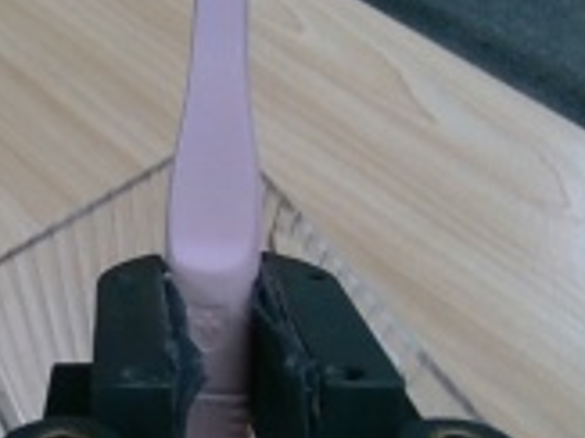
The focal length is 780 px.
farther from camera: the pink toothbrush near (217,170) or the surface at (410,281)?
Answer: The surface at (410,281)
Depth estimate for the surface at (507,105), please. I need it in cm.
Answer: 41 cm
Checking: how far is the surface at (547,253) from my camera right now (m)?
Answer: 0.36 m
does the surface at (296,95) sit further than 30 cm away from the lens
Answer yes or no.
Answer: Yes
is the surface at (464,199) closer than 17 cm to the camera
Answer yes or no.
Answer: No
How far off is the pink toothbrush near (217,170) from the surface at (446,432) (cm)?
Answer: 4 cm
